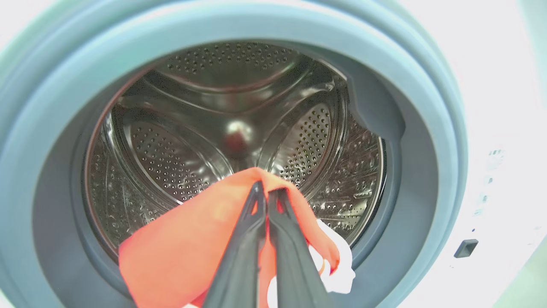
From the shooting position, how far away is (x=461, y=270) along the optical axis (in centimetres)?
17.8

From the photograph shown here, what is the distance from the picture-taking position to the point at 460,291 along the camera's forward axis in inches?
7.47

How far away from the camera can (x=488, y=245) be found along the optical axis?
173 mm

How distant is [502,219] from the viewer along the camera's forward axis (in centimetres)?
16.3

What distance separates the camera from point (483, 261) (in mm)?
179

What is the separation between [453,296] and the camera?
0.626ft

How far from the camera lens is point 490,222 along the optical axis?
0.163 m

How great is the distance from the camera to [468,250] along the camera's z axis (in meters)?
0.172
